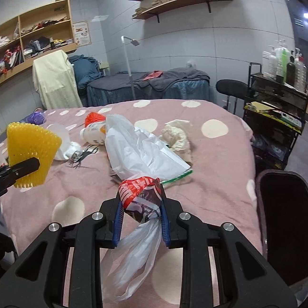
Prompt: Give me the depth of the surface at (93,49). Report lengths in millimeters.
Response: 2159mm

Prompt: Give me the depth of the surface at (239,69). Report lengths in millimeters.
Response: 914mm

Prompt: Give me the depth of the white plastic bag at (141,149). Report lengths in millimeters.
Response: 137mm

